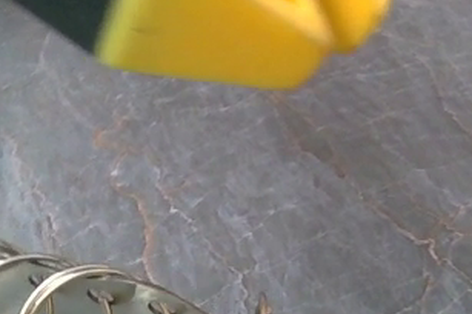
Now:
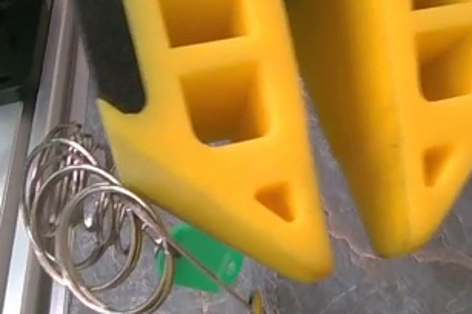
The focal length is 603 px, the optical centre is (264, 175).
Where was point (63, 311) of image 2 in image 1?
out of view
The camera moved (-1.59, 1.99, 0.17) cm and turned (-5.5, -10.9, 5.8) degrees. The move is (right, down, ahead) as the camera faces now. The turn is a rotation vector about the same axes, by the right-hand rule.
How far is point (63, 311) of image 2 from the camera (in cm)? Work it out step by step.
Same point in image 1: out of view, so can't triangulate
Depth by eye ≈ 25.7 cm
